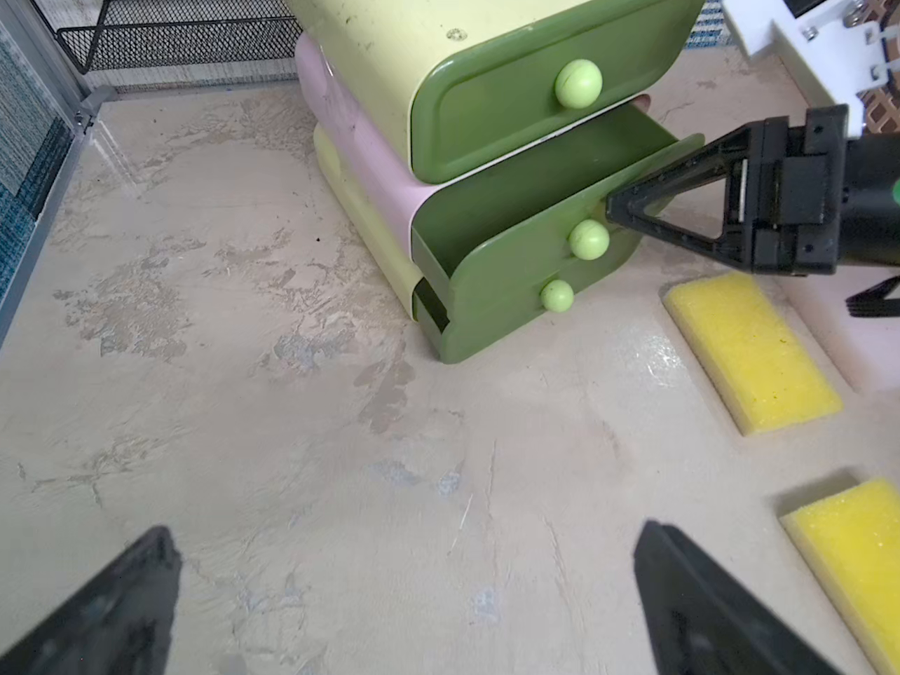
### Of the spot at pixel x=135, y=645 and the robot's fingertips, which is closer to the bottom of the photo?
The spot at pixel x=135, y=645

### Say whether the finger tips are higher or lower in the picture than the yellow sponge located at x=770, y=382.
Lower

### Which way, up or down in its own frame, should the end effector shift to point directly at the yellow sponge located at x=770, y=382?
down

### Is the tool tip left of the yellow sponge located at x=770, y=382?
Yep

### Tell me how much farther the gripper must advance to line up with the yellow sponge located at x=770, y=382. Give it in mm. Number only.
211

